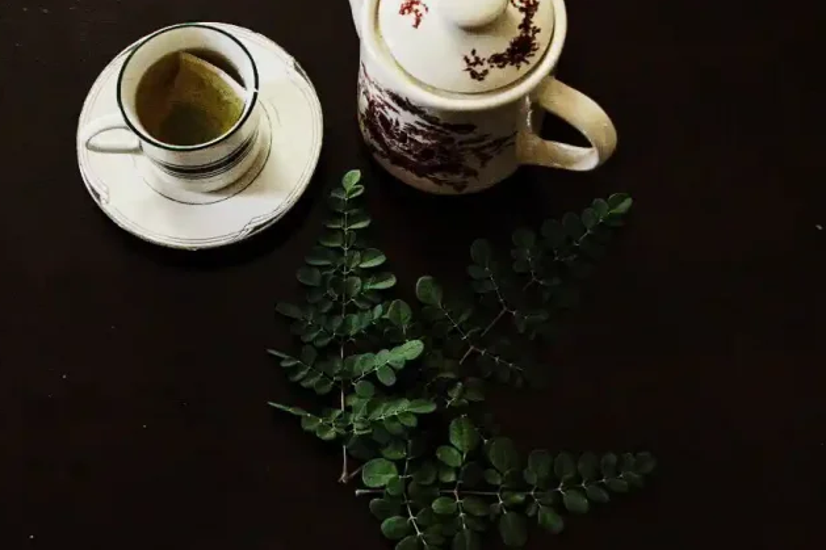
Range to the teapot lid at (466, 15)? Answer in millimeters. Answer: 777 millimeters.
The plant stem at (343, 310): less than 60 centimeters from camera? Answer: No.
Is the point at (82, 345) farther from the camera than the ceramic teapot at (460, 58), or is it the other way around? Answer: The point at (82, 345).
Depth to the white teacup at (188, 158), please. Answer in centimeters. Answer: 88.1 centimeters.
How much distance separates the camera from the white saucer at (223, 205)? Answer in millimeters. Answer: 939 millimeters.
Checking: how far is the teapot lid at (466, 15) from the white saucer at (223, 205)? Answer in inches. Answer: 9.0 inches.
